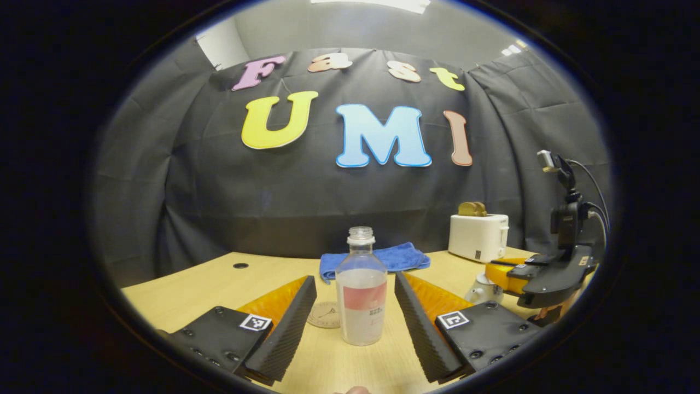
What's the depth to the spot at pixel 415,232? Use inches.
25.1 inches

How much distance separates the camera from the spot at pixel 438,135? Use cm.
65.9 centimetres

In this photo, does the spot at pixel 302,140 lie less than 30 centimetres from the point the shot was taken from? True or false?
false

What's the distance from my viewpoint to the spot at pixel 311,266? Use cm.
55.9 centimetres

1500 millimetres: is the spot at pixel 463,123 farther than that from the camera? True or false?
false

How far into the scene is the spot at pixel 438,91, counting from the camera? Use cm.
68.4 centimetres

